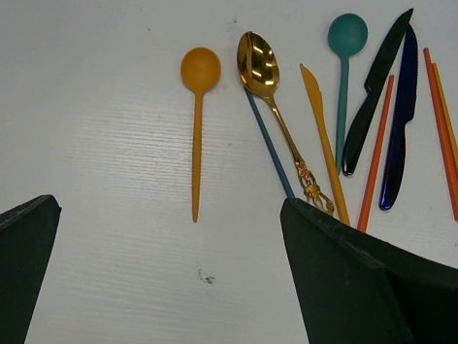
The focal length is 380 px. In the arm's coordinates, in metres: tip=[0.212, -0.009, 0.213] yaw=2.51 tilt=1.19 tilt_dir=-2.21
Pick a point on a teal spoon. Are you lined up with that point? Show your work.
Teal spoon: at (347, 34)
Spot straight below the gripper: (175, 250)
Offset right in the picture ≈ 0.180 m
Offset up in the picture ≈ 0.221 m
Picture right, in the arm's axes = (cos(yaw), sin(yaw)) = (cos(2.51), sin(2.51)) = (-0.807, 0.590)
Picture up, in the arm's axes = (-sin(yaw), cos(yaw)) = (-0.590, -0.807)
Move = offset right × picture right + offset up × picture up = 0.180 × (-0.807, 0.590) + 0.221 × (-0.590, -0.807) = (-0.276, -0.072) m
New position = tip + move = (0.212, -0.009) + (-0.276, -0.072) = (-0.064, -0.081) m
Length of the move = √((-0.276)² + (-0.072)²) = 0.285 m
Lined up (within 0.02 m)? 0.285 ≥ 0.02, so no
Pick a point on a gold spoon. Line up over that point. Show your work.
Gold spoon: at (257, 63)
Spot straight below the gripper: (175, 250)
Offset right in the picture ≈ 0.080 m
Offset up in the picture ≈ 0.179 m
Picture right, in the arm's axes = (cos(yaw), sin(yaw)) = (cos(2.51), sin(2.51)) = (-0.807, 0.590)
Picture up, in the arm's axes = (-sin(yaw), cos(yaw)) = (-0.590, -0.807)
Move = offset right × picture right + offset up × picture up = 0.080 × (-0.807, 0.590) + 0.179 × (-0.590, -0.807) = (-0.170, -0.097) m
New position = tip + move = (0.212, -0.009) + (-0.170, -0.097) = (0.042, -0.106) m
Length of the move = √((-0.170)² + (-0.097)²) = 0.196 m
Lined up already (within 0.02 m)? 0.196 ≥ 0.02, so no
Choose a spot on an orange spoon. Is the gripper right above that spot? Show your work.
Orange spoon: at (201, 68)
Spot straight below the gripper: (175, 250)
Offset right in the picture ≈ 0.025 m
Offset up in the picture ≈ 0.179 m
Picture right, in the arm's axes = (cos(yaw), sin(yaw)) = (cos(2.51), sin(2.51)) = (-0.807, 0.590)
Picture up, in the arm's axes = (-sin(yaw), cos(yaw)) = (-0.590, -0.807)
Move = offset right × picture right + offset up × picture up = 0.025 × (-0.807, 0.590) + 0.179 × (-0.590, -0.807) = (-0.126, -0.130) m
New position = tip + move = (0.212, -0.009) + (-0.126, -0.130) = (0.086, -0.139) m
Length of the move = √((-0.126)² + (-0.130)²) = 0.181 m
Lined up (within 0.02 m)? 0.181 ≥ 0.02, so no
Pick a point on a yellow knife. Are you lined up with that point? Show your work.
Yellow knife: at (310, 83)
Spot straight below the gripper: (175, 250)
Offset right in the picture ≈ 0.140 m
Offset up in the picture ≈ 0.171 m
Picture right, in the arm's axes = (cos(yaw), sin(yaw)) = (cos(2.51), sin(2.51)) = (-0.807, 0.590)
Picture up, in the arm's axes = (-sin(yaw), cos(yaw)) = (-0.590, -0.807)
Move = offset right × picture right + offset up × picture up = 0.140 × (-0.807, 0.590) + 0.171 × (-0.590, -0.807) = (-0.214, -0.055) m
New position = tip + move = (0.212, -0.009) + (-0.214, -0.055) = (-0.002, -0.064) m
Length of the move = √((-0.214)² + (-0.055)²) = 0.221 m
Lined up (within 0.02 m)? 0.221 ≥ 0.02, so no
